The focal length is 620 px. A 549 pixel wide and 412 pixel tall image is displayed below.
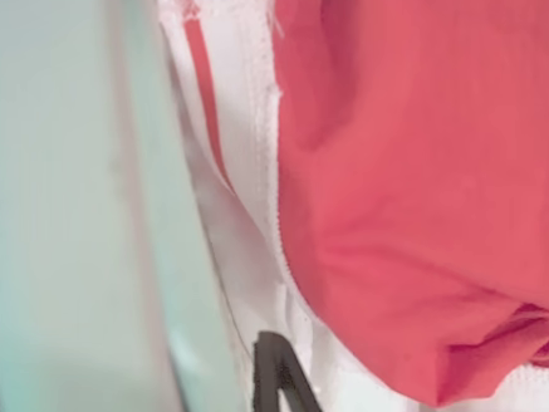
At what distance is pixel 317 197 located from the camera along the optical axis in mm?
122

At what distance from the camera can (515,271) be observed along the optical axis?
147 millimetres

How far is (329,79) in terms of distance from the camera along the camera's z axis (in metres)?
0.124

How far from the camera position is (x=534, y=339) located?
0.543 feet

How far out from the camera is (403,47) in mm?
125

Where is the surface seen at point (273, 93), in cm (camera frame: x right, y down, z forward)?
(0.0, -1.9, 10.9)

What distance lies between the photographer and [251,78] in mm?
109

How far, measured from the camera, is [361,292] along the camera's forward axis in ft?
0.464

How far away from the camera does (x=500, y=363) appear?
0.543 feet

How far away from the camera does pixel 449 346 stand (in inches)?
6.53
